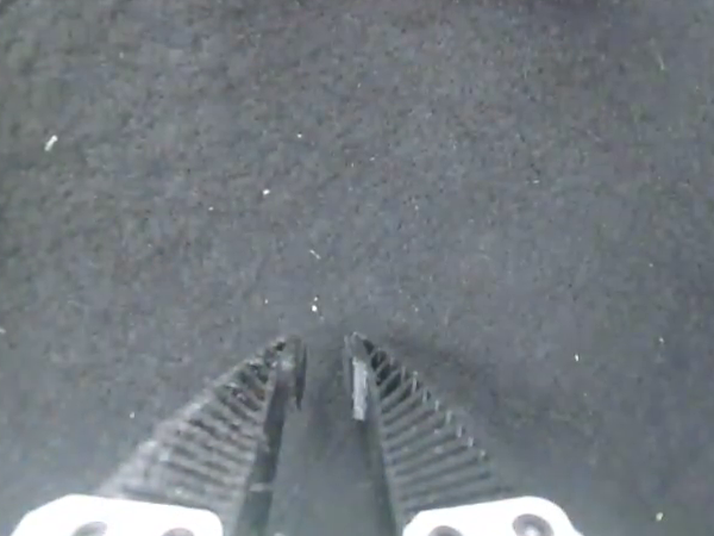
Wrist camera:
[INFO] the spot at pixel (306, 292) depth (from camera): 13.8 centimeters.
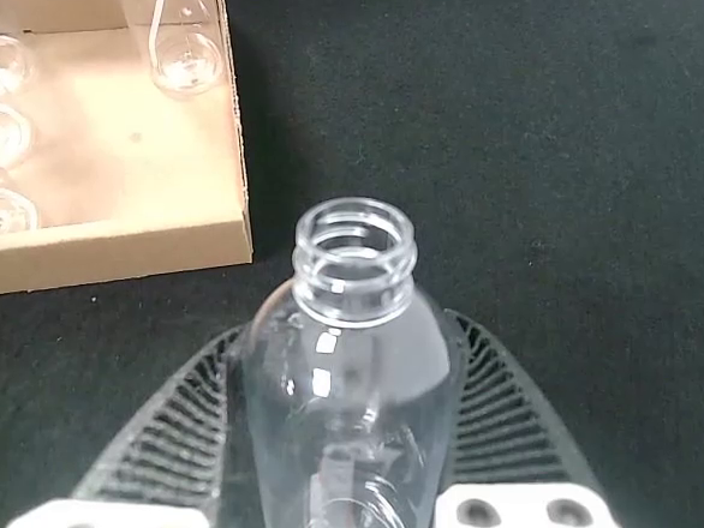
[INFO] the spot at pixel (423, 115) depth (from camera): 29.3 centimeters.
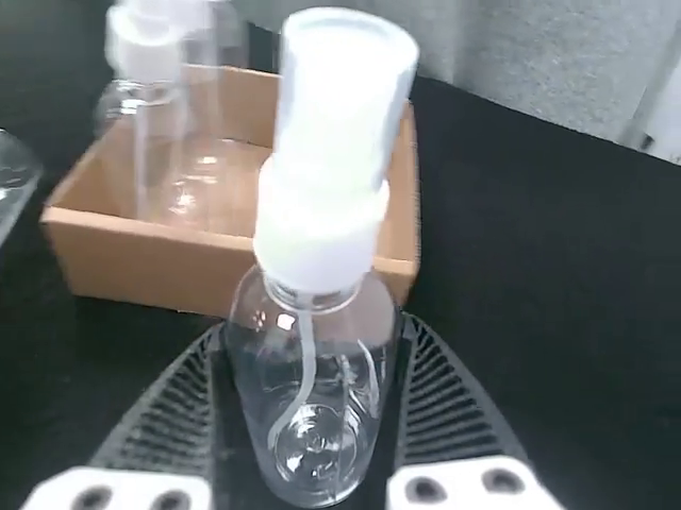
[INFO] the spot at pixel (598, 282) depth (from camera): 27.5 centimeters.
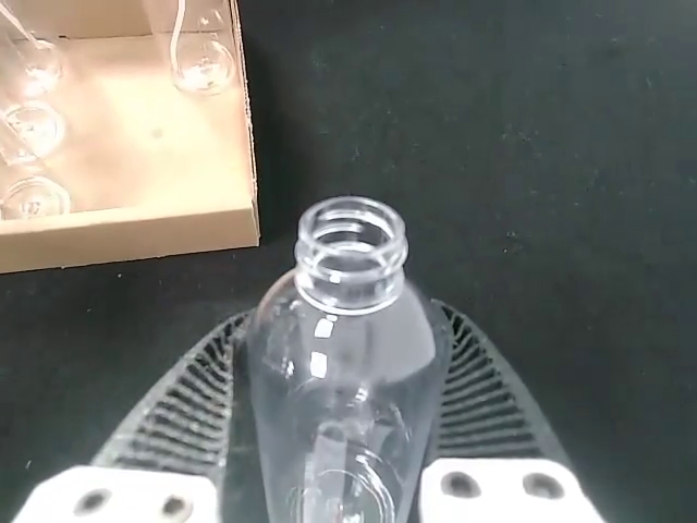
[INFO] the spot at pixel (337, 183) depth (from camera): 28.1 centimeters.
